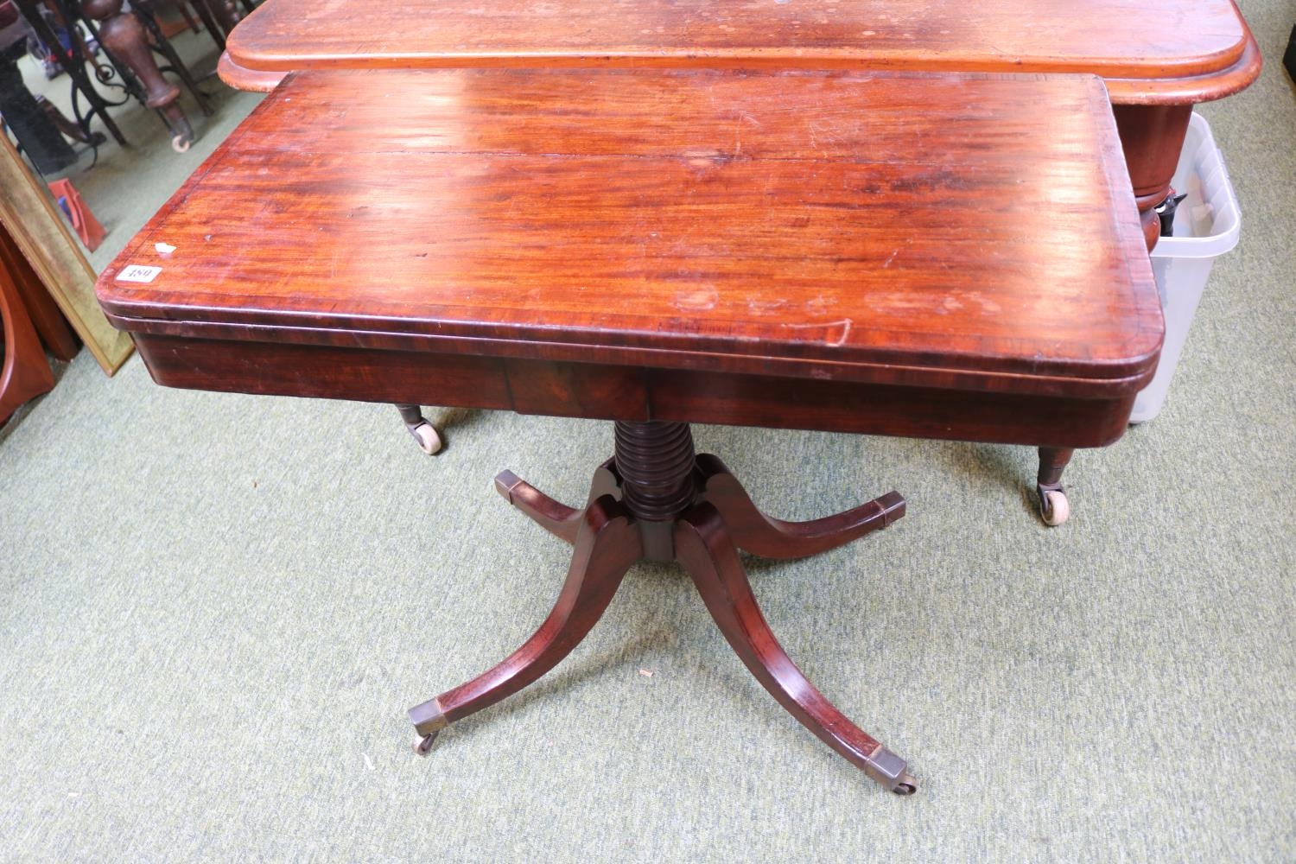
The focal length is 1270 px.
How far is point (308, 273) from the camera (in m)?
1.01
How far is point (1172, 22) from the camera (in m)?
1.21
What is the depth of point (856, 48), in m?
1.21
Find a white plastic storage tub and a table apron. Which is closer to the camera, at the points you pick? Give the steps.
White plastic storage tub: pixel (1190, 251), depth: about 149.4 cm
Table apron: pixel (630, 396), depth: about 102.2 cm
Comparison: 102.2 < 149.4
Answer: table apron
